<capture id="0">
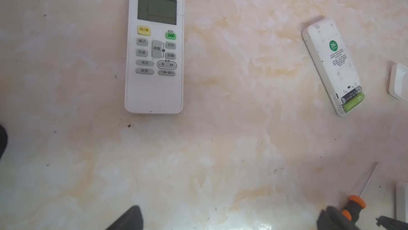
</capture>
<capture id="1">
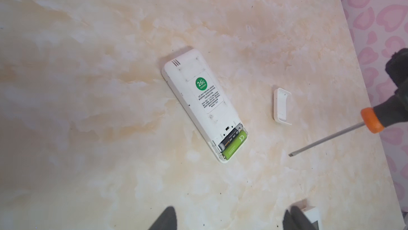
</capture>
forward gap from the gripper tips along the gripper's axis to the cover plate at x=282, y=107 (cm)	22.7
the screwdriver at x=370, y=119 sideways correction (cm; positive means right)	+10.3
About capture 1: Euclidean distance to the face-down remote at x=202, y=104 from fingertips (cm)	14.0
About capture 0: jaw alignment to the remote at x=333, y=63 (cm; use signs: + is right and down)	[+14.7, -2.3]
